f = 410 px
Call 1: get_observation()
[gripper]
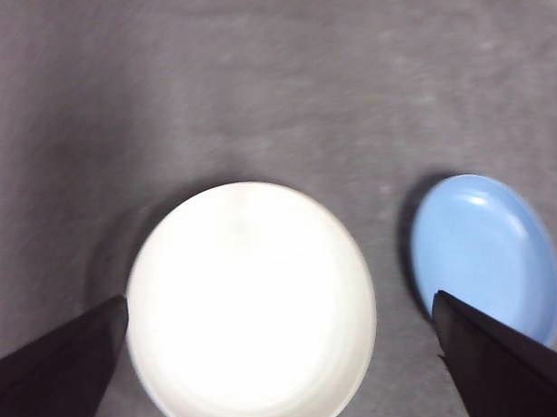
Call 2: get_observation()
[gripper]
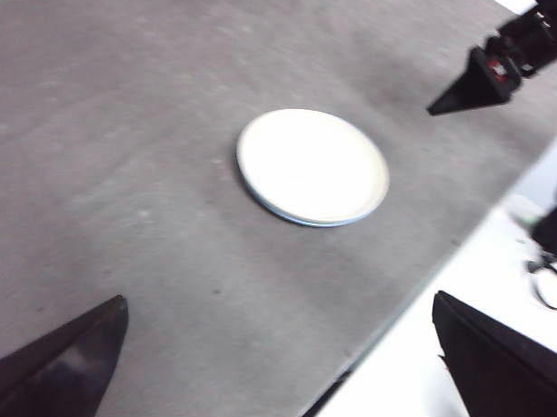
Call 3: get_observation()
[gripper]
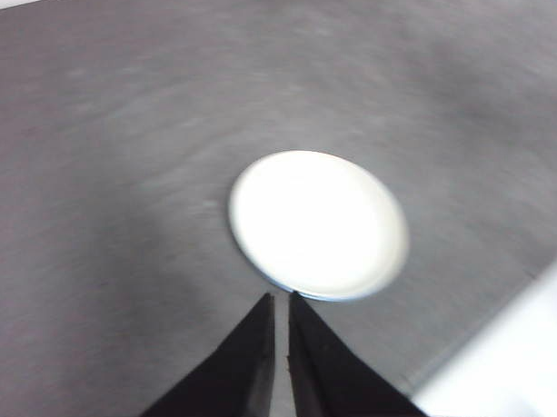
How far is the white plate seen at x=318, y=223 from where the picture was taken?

50.4cm.

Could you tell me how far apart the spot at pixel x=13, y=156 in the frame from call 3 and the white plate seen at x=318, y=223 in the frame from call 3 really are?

38.9cm.

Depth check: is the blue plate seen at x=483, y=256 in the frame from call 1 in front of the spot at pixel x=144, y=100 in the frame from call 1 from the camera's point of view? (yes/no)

No.

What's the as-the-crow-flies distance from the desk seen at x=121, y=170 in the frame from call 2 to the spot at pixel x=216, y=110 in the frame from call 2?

17.1cm.

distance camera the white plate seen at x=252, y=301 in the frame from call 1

35.0cm.

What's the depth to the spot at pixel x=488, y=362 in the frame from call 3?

44.2cm.

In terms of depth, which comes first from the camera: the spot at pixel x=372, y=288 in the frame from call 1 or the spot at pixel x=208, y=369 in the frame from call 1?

The spot at pixel x=208, y=369 in the frame from call 1.

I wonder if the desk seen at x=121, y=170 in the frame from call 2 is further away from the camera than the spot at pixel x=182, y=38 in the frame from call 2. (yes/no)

No.

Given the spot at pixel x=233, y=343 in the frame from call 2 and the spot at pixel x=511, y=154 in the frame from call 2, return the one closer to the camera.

The spot at pixel x=233, y=343 in the frame from call 2.

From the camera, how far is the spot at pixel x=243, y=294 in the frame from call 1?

34.9cm.

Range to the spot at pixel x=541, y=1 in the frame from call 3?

86.4cm.

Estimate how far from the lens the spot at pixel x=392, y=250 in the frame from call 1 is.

41.4cm.

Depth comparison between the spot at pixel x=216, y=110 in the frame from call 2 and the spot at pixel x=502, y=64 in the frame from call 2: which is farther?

The spot at pixel x=216, y=110 in the frame from call 2.

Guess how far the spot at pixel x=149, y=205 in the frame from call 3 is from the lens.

50.1cm.

